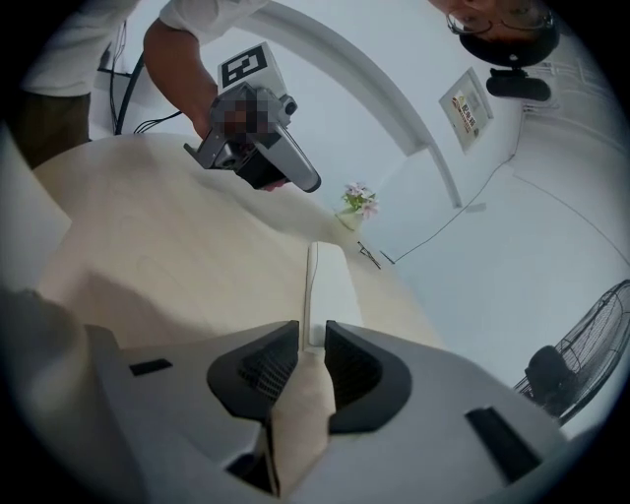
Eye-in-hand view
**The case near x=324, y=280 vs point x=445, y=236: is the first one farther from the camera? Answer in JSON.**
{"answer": false}

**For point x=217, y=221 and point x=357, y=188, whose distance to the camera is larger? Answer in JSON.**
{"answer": "point x=357, y=188"}

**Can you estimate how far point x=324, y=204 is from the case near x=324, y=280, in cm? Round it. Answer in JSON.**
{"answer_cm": 55}

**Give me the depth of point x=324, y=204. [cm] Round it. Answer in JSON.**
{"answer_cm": 67}

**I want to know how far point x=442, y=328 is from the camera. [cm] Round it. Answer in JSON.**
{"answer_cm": 86}

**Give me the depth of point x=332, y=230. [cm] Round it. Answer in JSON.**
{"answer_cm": 42}

